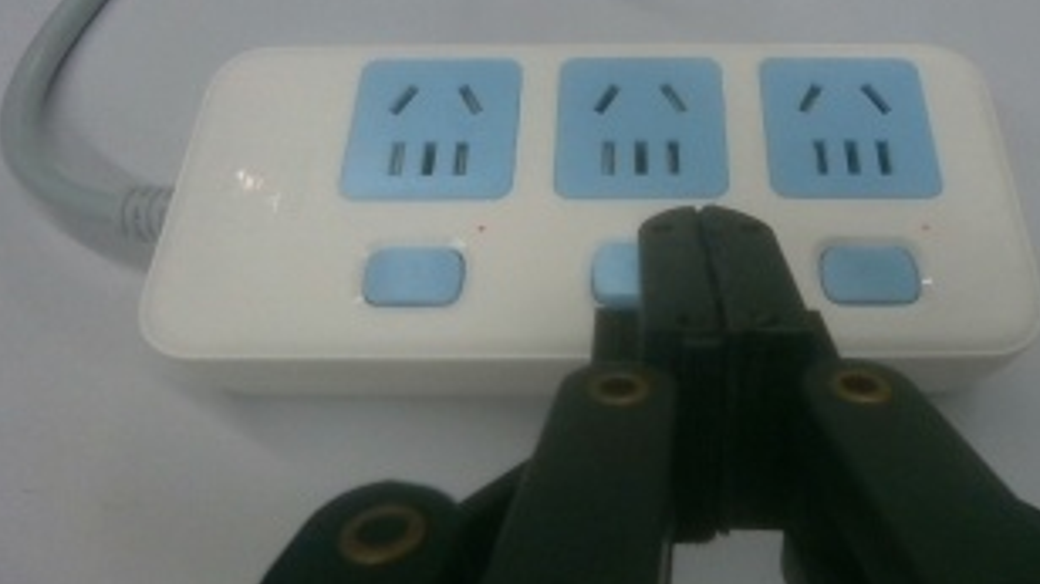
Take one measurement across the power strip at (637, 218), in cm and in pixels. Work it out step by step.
Real size: about 16.3 cm
Edges: (166, 222), (1017, 216)
Size in the image = sqrt((1017 - 166)^2 + (222 - 216)^2) = 851 px
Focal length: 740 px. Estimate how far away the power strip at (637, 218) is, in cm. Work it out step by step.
Depth = focal length * real size / size in the image = 740 * 16.3 / 851 = 14.2 cm
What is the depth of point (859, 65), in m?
0.15
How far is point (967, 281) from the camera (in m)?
0.13
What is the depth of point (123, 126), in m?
0.18
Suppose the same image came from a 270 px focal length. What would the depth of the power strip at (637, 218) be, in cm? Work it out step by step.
Depth = focal length * real size / size in the image = 270 * 16.3 / 851 = 5.2 cm
